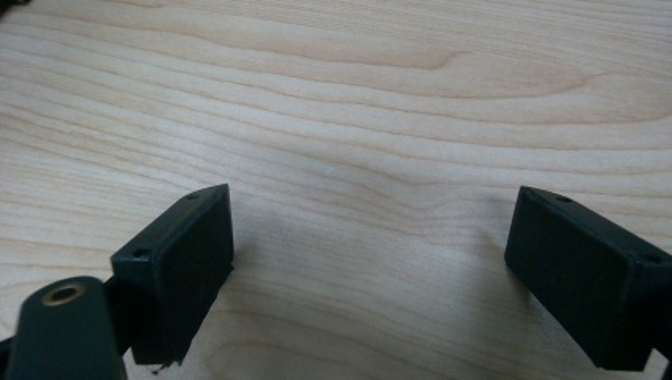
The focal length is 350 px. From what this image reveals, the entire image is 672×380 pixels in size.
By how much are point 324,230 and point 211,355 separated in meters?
0.04

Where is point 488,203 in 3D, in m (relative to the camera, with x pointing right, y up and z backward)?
(0.049, -0.004, -0.109)

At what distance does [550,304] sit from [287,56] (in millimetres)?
123

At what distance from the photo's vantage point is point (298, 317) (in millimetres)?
94

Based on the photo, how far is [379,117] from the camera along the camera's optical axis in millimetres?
125

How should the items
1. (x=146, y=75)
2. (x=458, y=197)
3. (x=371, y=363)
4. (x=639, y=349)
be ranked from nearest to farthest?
(x=639, y=349)
(x=371, y=363)
(x=458, y=197)
(x=146, y=75)

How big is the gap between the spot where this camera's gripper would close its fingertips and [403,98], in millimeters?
47

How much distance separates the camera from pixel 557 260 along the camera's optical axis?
73mm

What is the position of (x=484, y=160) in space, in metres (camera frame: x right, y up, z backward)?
(0.050, 0.010, -0.116)

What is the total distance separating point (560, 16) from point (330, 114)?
0.11 metres

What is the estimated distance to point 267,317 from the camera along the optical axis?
9.4cm

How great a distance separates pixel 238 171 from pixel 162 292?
6.0 cm

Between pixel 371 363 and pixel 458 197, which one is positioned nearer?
pixel 371 363

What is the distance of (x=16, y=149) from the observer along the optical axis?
0.12m

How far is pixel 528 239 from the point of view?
8.1 cm

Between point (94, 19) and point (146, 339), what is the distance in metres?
0.16

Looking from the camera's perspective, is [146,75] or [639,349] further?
[146,75]

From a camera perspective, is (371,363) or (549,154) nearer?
(371,363)

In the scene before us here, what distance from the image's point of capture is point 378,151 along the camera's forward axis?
0.12 meters

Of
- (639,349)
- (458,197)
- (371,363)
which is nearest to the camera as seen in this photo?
(639,349)

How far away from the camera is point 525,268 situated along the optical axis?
84 millimetres

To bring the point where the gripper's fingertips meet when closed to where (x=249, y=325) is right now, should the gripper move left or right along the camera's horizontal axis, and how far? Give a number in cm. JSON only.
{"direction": "left", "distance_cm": 3.2}

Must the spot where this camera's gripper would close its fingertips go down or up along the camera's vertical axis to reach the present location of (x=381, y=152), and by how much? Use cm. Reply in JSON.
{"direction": "up", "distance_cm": 1.9}

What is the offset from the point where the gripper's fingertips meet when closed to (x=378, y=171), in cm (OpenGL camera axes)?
(0.5, 1.2, -0.2)

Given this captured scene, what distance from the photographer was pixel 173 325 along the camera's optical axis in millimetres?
64

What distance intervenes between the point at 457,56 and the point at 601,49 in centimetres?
6.0

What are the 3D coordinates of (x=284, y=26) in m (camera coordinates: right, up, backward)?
(-0.022, 0.071, -0.149)
